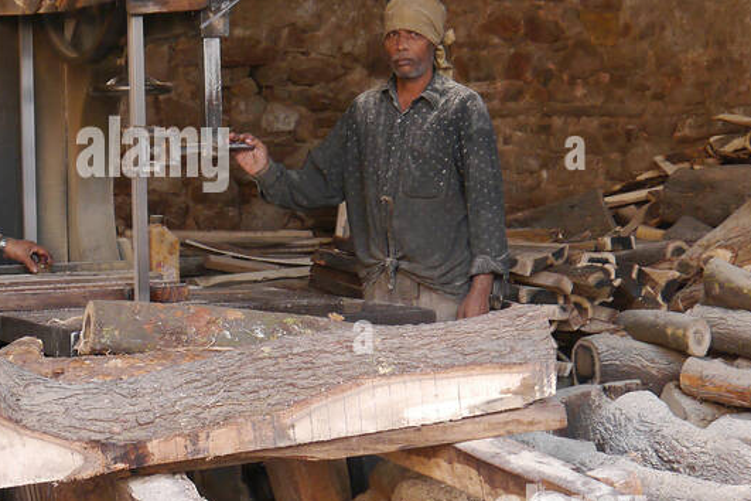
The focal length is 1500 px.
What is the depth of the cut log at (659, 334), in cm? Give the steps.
Opposite edges: (617, 317), (711, 342)
Physical span ≈ 37.7 cm
Span in pixels = sqrt((711 - 617)^2 + (342 - 317)^2) = 97 px
Depth = focal length * physical span / span in pixels = 1500 * 37.7 / 97 = 583.0 cm
